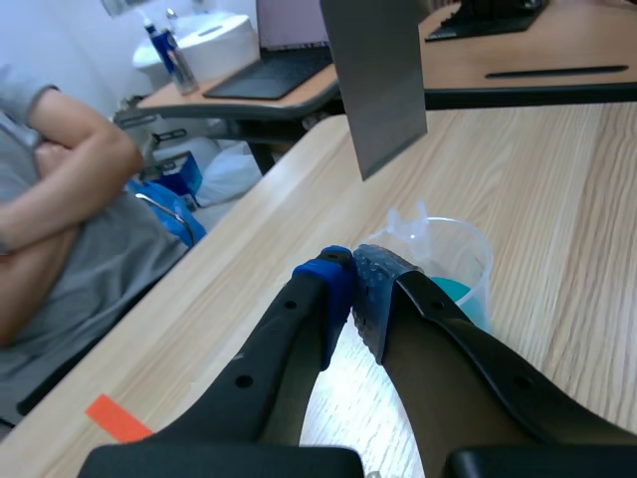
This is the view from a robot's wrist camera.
Point (397, 311) lies at roughly 10.0 cm from the camera.
The distance between the lens and point (304, 271) is 10.7 cm.
Seen from the camera, point (13, 157) lies at a depth of 59.2 cm.
The camera sees point (254, 264) at a depth of 43.3 cm.
The depth at point (163, 404) is 33.0 cm.
The camera sees point (52, 204) at a depth of 57.3 cm.
From the lens, point (107, 90) is about 213.5 cm away.
